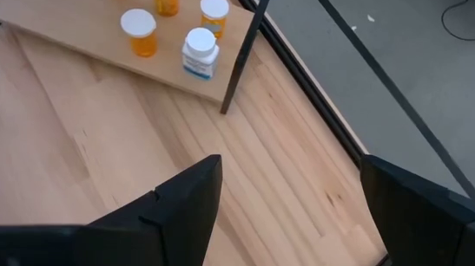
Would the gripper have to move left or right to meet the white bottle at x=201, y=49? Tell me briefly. Left!
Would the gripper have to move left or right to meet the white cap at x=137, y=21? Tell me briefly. Left!
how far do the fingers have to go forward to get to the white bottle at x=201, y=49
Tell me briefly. 303 mm from the fingertips.
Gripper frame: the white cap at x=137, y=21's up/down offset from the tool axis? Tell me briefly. Looks like 42 mm up.
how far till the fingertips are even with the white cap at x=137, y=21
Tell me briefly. Roughly 328 mm.
